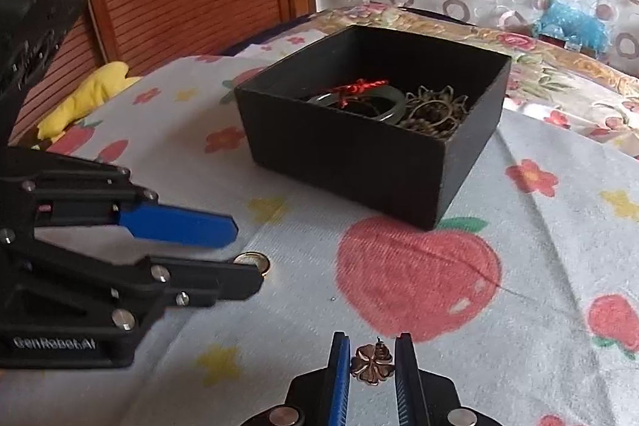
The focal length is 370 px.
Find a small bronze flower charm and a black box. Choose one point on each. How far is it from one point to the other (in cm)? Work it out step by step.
Small bronze flower charm: at (372, 365), depth ≈ 11.9 cm
Black box: at (405, 174), depth ≈ 17.0 cm
Offset in the image plane ≈ 7.5 cm
Depth offset = 17.0 − 11.9 = 5.1 cm
Distance = √(offset in the image plane² + depth offset²) = √(7.5² + 5.1²) = 9.1 cm
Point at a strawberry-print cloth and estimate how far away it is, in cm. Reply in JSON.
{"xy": [563, 314], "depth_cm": 15.8}
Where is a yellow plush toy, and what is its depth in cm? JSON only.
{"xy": [106, 81], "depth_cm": 47.3}
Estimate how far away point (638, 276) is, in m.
0.168
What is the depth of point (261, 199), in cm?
21.0
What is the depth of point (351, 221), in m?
0.196
